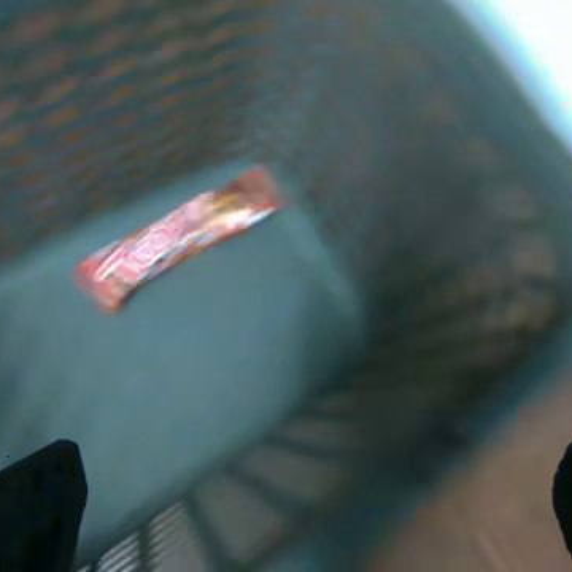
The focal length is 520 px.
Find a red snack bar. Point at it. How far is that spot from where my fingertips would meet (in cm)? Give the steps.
Where the fingertips would meet: at (313, 469), depth ≈ 9.5 cm
Red snack bar: at (175, 239), depth ≈ 42.7 cm
Forward = object depth − fingertip depth = 42.7 − 9.5 = 33.2 cm
Right of the fingertips ≈ -11.7 cm
Down from the fingertips ≈ -7.3 cm
Distance = √(forward² + right² + down²) = √(33.2² + (-11.7)² + (-7.3)²) = 36.0 cm
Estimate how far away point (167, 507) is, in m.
0.380
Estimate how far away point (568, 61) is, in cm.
52.7
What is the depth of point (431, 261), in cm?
36.9
